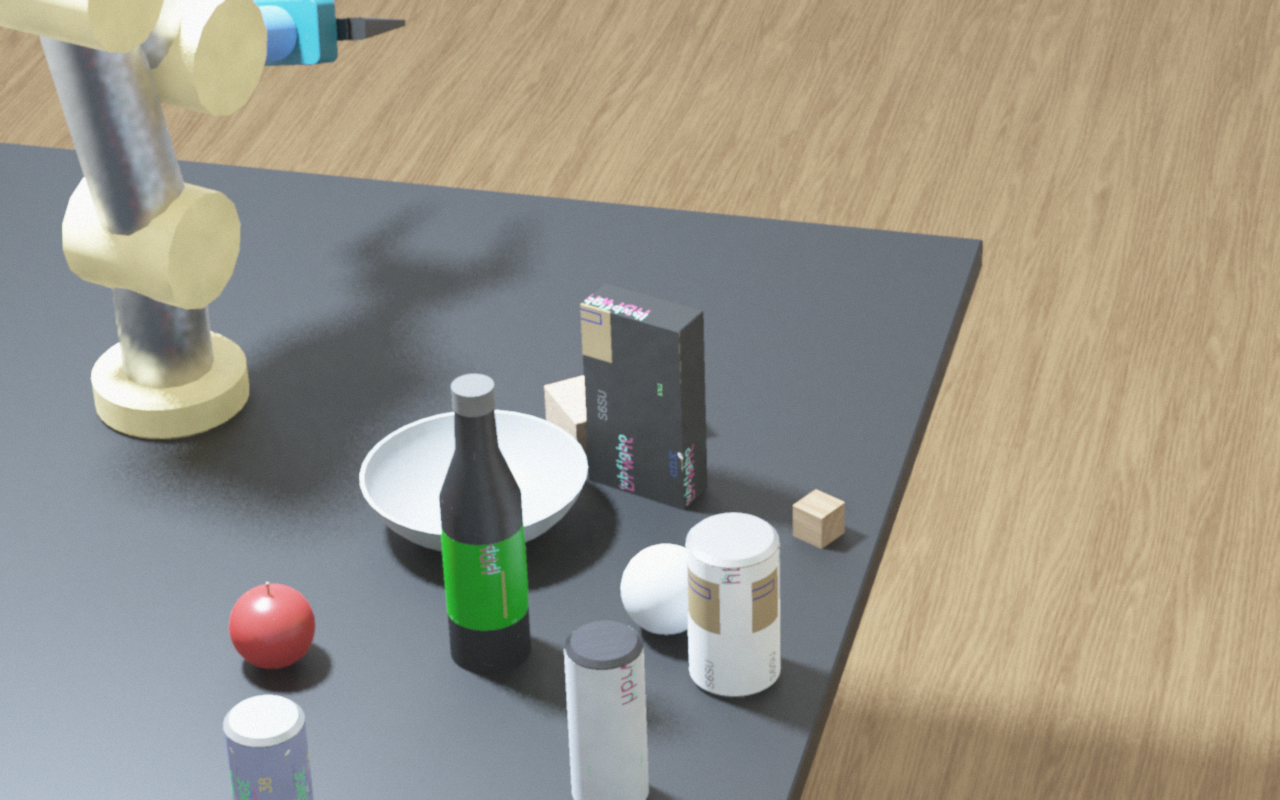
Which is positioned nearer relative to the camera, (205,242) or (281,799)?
(281,799)

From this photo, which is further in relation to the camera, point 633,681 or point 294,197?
point 294,197

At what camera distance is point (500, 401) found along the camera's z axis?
262.6cm

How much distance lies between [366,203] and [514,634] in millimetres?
741

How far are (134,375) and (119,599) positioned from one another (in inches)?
10.30

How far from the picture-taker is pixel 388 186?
295.4 cm

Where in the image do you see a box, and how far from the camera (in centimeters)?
(645,395), 244.3 centimeters

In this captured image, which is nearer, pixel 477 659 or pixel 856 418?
pixel 477 659

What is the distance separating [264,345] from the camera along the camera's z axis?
2715mm

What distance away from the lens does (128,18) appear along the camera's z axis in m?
2.374

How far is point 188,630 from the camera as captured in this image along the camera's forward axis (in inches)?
93.10

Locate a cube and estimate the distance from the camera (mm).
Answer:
(818,519), 2418 mm

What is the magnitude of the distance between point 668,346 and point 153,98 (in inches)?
17.67

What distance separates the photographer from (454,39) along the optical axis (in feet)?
15.957

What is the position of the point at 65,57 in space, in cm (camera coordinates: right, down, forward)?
(-43.7, -26.1, 239.6)

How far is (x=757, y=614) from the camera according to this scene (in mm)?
2235

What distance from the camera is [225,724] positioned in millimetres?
2052

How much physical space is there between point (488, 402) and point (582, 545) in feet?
0.886

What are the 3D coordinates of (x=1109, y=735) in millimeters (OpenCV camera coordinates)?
(501, 358, 3359)
